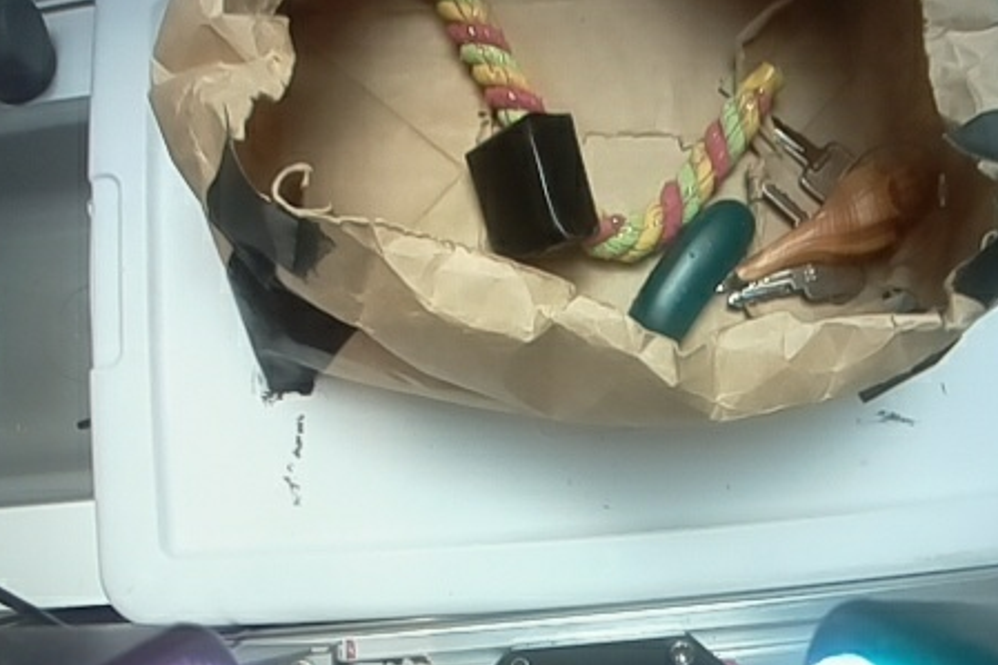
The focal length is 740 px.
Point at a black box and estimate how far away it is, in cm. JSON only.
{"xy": [534, 179], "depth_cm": 25.7}
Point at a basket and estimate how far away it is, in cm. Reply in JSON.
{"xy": [499, 334], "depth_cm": 18.8}
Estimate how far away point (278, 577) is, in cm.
28.9
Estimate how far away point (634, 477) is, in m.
0.294
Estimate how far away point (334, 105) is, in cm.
30.4
